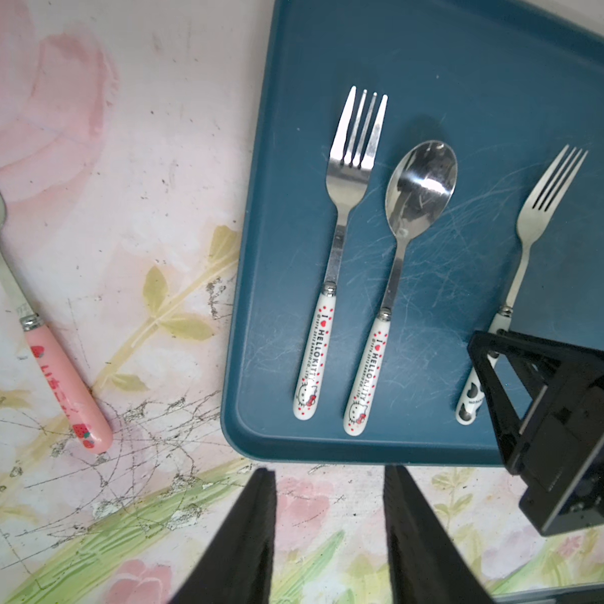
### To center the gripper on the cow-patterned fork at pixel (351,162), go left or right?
right

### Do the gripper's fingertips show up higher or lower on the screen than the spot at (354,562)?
higher

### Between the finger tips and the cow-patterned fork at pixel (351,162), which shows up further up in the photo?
the cow-patterned fork at pixel (351,162)

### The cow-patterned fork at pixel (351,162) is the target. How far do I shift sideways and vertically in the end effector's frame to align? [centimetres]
1.1 centimetres to the right and 6.6 centimetres up

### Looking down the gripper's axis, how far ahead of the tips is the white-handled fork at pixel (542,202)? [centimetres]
14.6 centimetres

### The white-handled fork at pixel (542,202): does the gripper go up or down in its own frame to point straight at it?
up

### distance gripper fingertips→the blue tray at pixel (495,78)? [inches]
8.0 inches

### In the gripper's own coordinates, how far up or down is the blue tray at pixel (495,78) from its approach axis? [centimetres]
10.3 centimetres up

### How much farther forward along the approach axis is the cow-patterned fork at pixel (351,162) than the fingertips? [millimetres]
126 millimetres

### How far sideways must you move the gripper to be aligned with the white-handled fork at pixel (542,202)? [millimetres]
129 millimetres to the right

